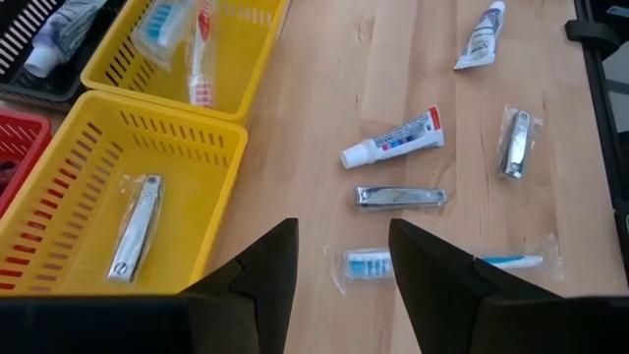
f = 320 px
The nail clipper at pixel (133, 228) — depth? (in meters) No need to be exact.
0.22 m
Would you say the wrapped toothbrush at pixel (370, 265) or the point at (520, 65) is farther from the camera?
the point at (520, 65)
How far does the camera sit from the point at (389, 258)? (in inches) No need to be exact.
9 in
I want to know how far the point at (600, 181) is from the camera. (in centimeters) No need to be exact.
30 cm
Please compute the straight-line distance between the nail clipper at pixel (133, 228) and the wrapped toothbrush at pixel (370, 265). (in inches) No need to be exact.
7 in
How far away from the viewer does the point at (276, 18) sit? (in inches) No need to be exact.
10 in
